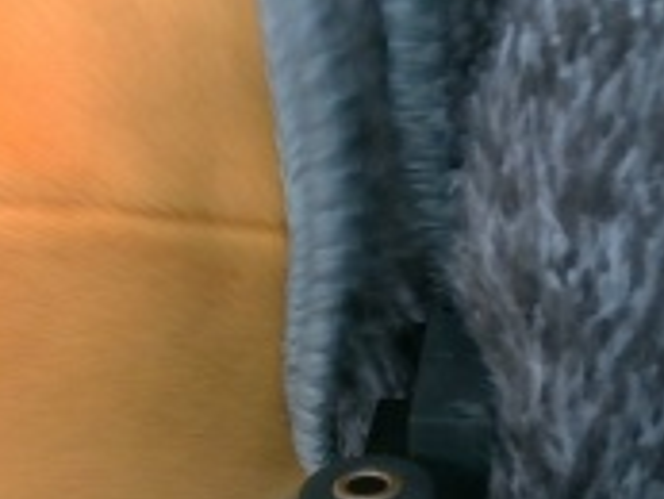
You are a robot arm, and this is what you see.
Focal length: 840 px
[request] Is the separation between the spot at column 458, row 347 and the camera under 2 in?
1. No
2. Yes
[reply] 1
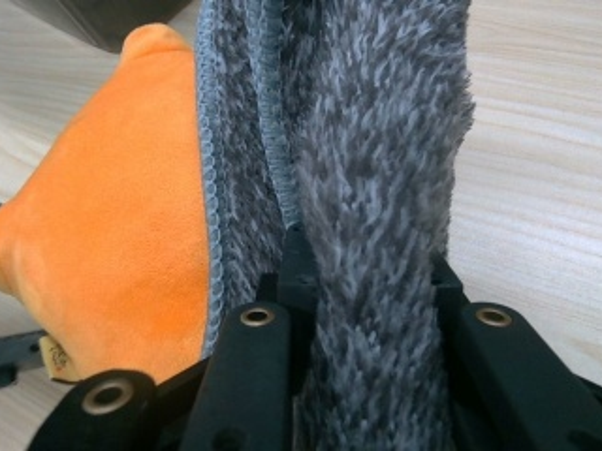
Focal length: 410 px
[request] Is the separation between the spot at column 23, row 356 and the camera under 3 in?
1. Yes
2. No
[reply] 2
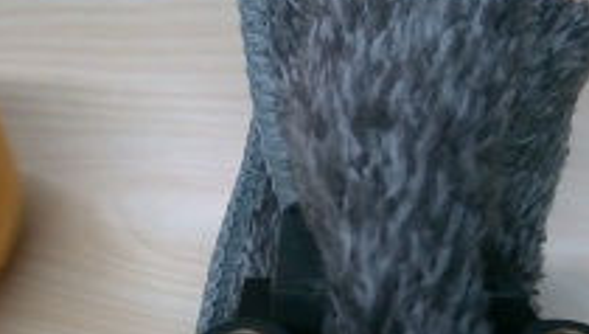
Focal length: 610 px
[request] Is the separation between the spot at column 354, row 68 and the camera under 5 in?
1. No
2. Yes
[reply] 2
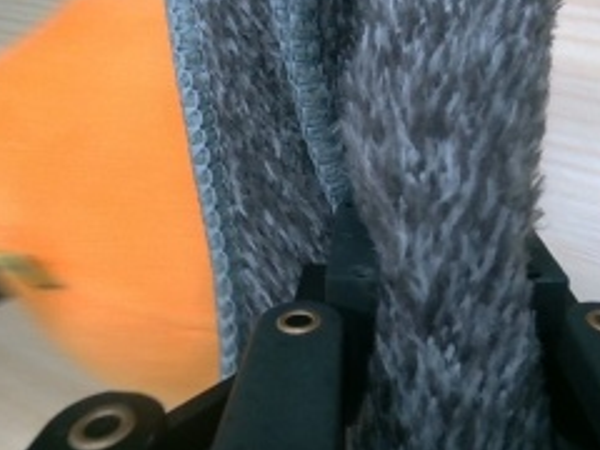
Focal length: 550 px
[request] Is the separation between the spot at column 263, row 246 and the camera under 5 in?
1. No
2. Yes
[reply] 2
